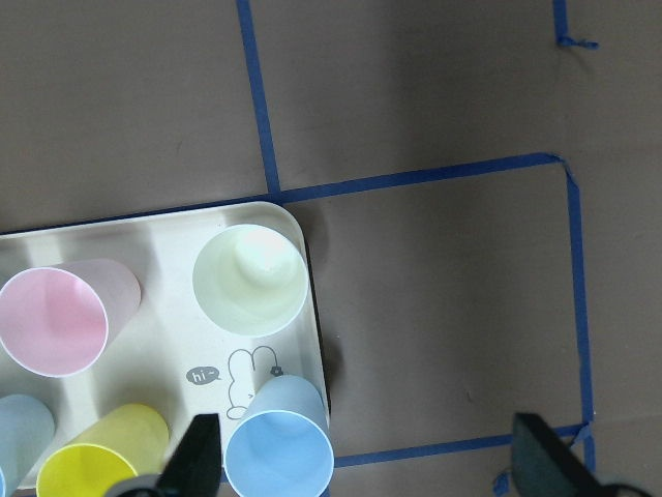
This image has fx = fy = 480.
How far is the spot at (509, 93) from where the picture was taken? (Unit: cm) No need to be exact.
Somewhere near 38 cm.
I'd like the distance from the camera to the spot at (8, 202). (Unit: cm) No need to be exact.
39 cm or so.
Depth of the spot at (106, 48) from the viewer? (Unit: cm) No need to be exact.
Close to 37 cm.
